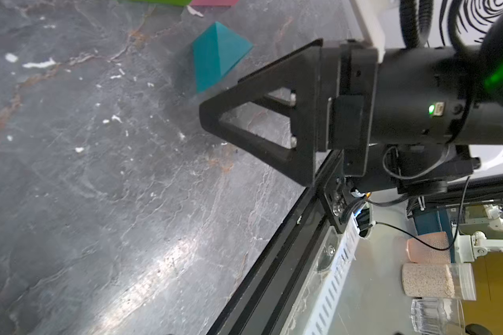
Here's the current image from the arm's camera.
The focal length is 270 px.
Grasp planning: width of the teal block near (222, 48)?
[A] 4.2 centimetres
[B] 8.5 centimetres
A
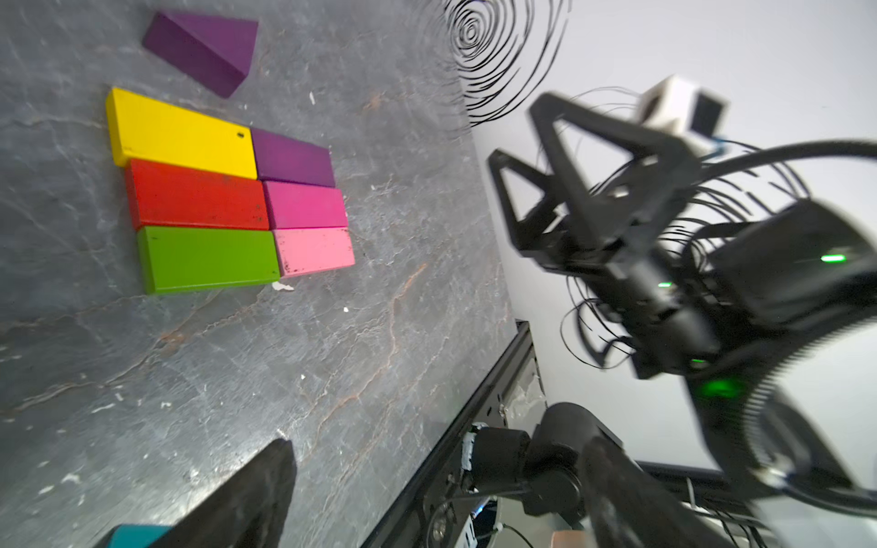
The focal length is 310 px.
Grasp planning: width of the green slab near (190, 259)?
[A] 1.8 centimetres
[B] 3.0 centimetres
B
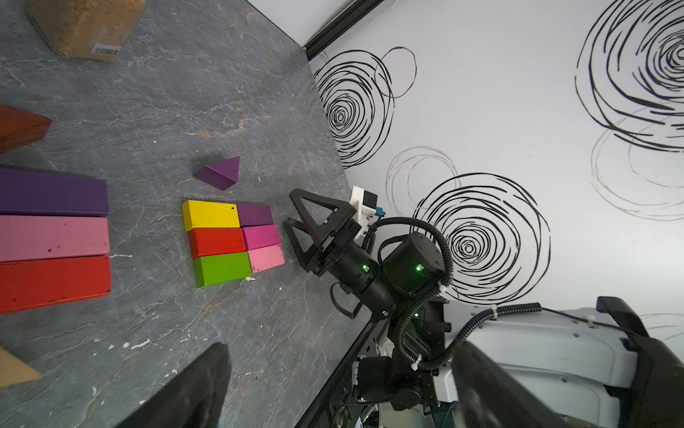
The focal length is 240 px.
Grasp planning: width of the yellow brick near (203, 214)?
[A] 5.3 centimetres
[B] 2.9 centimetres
B
